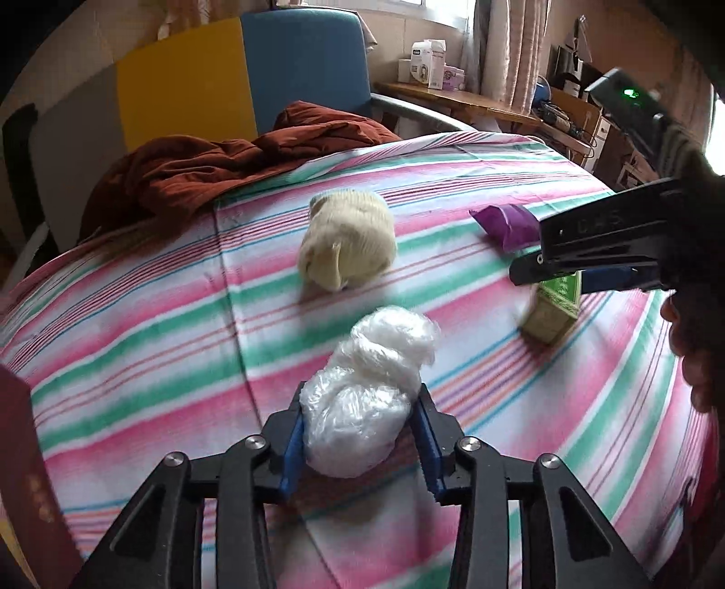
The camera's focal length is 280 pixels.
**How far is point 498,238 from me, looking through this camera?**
20.3 cm

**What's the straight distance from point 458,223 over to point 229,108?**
72.0 cm

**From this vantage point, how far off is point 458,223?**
22.4 cm

